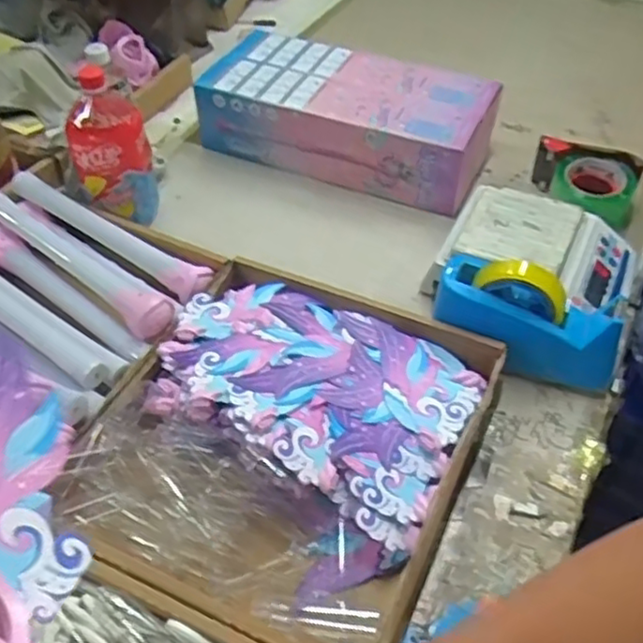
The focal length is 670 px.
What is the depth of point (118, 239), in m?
0.831
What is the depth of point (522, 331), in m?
0.705
